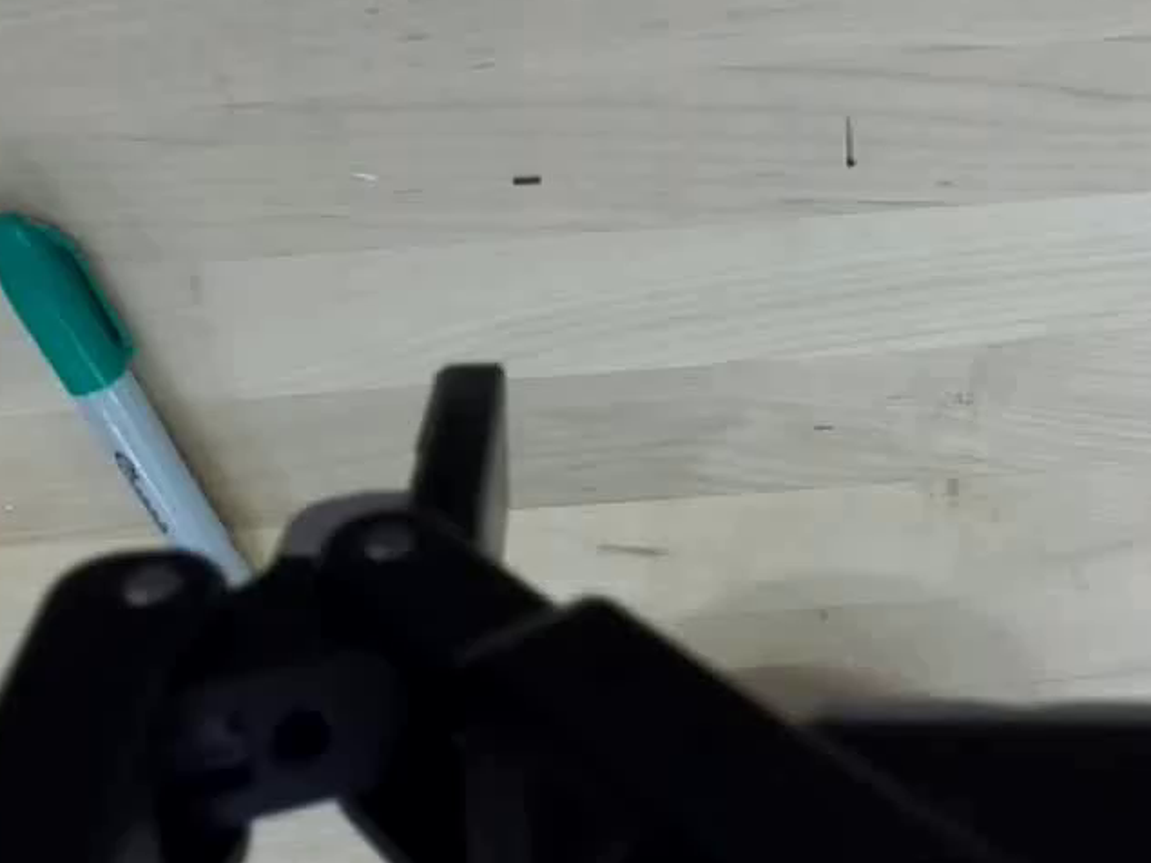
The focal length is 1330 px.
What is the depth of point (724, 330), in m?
0.372
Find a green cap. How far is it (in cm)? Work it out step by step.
Position in the image: (75, 327)
Endpoints: (8, 213), (107, 385)
Apparent size = sqrt((107 - 8)^2 + (385 - 213)^2) = 198 px
Physical size: about 5.1 cm
Depth = focal length * physical size / apparent size = 1330 * 5.1 / 198 = 34.3 cm
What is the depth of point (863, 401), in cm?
38.1
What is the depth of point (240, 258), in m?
0.361
